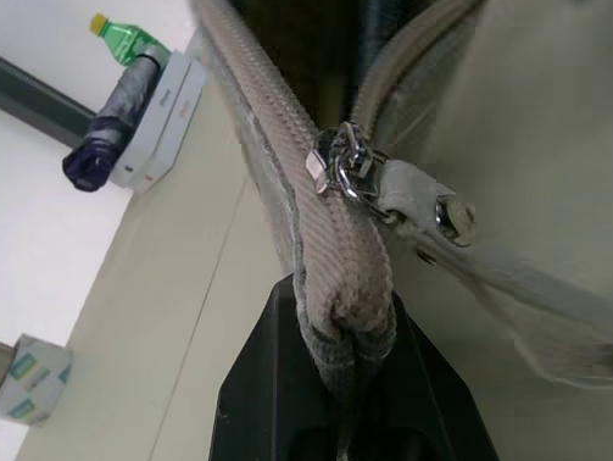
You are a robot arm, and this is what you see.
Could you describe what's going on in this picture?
A dark gripper at the bottom of the view is pinching the end of a beige zipper on what looks like a clear, see-through bag. The zipper is partly open, with a shiny metal slider and a pale pull tab. Behind it is a pale surface with a green bottle, a folded umbrella, white boxes and a patterned roll-like item near the edge.
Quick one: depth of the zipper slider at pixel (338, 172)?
6.8 centimeters.
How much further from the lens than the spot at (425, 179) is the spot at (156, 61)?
59.2 centimeters.
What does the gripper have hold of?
The end of a beige zipper
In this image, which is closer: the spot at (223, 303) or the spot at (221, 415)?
The spot at (221, 415).
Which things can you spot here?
I can see a clear bag with a beige zipper, a metal zipper slider with a pull tab, a dark gripper, a green bottle with a yellow cap, a dark folded umbrella, white boxes and a white patterned item.
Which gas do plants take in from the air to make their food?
Carbon dioxide
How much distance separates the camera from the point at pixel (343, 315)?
6.0 centimeters.
